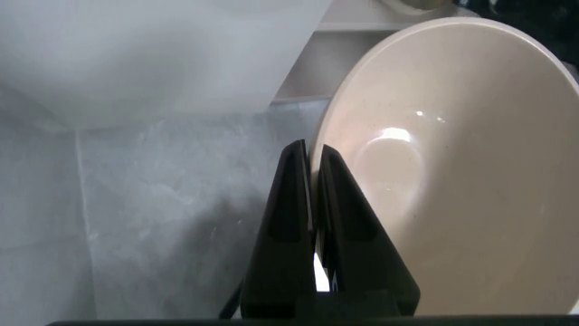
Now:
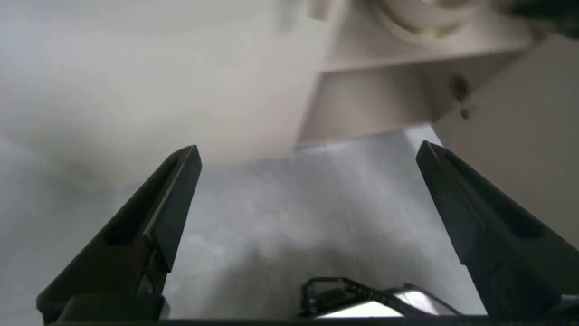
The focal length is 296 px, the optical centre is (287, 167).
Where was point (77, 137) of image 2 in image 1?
[49, 75]
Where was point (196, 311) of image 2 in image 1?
[166, 255]
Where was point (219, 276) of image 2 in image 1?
[189, 224]
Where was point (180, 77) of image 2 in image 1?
[177, 24]
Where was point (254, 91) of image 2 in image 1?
[247, 45]
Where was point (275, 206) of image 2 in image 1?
[246, 160]
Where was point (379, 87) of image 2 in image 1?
[356, 50]
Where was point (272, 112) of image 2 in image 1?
[259, 68]
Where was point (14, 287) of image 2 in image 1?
out of view
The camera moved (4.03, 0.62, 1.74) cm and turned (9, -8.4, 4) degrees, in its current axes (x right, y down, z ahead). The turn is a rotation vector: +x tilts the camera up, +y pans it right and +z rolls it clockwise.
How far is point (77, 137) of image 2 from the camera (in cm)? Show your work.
Same point in image 1: (49, 75)
Lens distortion: small
Without the rotation = (49, 75) rotated by (-9, 8.4, -4) degrees = (115, 143)
Parallax in x = 115 - 77 = 38 px
Pixels from centre = 115 - 287 = -172 px
Depth = (focal length * move right - pixels from centre * move ahead) / parallax = (296 * 4.03 - (-172) * 1.74) / 38 = (1192.88 - (-299.28)) / 38 = 1492.16 / 38 = 39.3 cm
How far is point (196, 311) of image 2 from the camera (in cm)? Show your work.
Same point in image 1: (166, 255)
Lens distortion: small
Without the rotation = (166, 255) rotated by (-9, 8.4, -4) degrees = (216, 310)
Parallax in x = 216 - 196 = 20 px
Pixels from centre = 216 - 287 = -71 px
Depth = (focal length * move right - pixels from centre * move ahead) / parallax = (296 * 4.03 - (-71) * 1.74) / 20 = (1192.88 - (-123.54)) / 20 = 1316.42 / 20 = 65.8 cm
